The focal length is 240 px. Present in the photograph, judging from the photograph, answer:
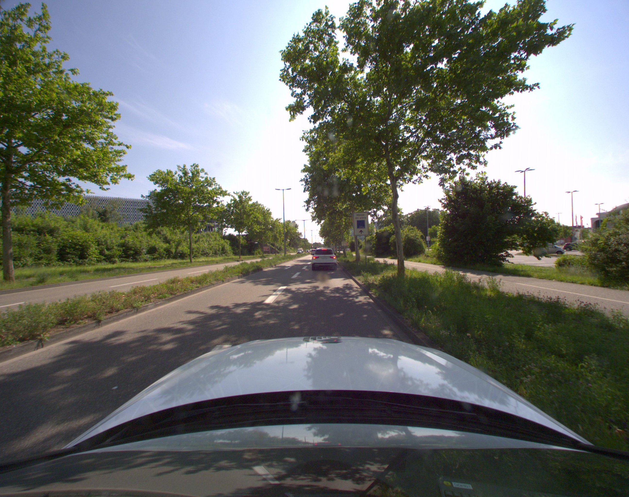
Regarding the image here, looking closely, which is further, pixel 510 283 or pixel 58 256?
pixel 58 256

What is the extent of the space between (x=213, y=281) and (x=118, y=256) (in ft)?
94.6

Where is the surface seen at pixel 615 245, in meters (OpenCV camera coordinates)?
(10.30, -0.05, 8.18)

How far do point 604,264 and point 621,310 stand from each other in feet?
16.1

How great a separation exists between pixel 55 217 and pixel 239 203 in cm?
2205

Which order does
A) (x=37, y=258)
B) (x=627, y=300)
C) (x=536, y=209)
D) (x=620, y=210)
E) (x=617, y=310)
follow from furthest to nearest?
(x=37, y=258)
(x=536, y=209)
(x=620, y=210)
(x=627, y=300)
(x=617, y=310)

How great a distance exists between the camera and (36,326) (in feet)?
12.9

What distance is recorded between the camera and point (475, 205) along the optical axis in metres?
16.3

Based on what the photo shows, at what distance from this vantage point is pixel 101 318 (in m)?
4.90

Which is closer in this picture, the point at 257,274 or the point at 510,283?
the point at 510,283

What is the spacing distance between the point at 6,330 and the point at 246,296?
15.5 feet

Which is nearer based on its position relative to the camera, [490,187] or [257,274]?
[257,274]

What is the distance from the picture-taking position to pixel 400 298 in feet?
18.4

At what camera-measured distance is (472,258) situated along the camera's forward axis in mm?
16631

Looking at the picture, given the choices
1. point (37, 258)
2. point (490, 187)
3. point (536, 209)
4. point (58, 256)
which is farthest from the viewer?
point (58, 256)

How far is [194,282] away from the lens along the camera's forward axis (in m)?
9.15

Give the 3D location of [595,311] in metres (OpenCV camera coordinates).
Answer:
(5.99, 1.37, 5.09)

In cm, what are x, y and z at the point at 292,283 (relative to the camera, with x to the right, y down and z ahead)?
(-120, 160, 1054)

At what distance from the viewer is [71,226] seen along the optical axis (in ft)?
92.8

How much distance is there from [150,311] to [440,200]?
19.3m

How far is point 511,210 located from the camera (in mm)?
15195

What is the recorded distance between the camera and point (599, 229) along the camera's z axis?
9075 mm

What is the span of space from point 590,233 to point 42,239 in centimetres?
4031
